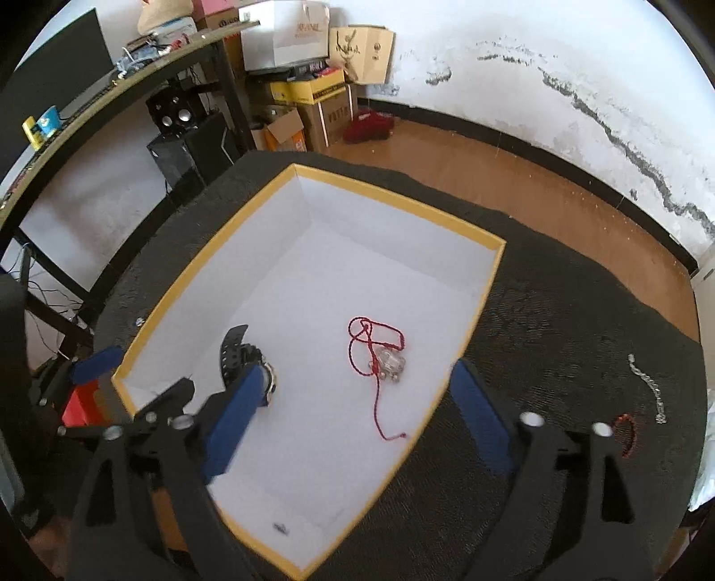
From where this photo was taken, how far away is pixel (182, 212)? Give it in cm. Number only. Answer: 42.9
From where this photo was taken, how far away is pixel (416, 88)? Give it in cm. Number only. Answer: 115.7
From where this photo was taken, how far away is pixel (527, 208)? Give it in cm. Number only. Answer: 97.8
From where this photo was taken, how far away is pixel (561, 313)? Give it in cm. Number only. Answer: 28.3
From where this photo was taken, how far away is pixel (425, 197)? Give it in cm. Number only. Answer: 39.6
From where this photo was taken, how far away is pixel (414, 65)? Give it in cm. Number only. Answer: 103.8
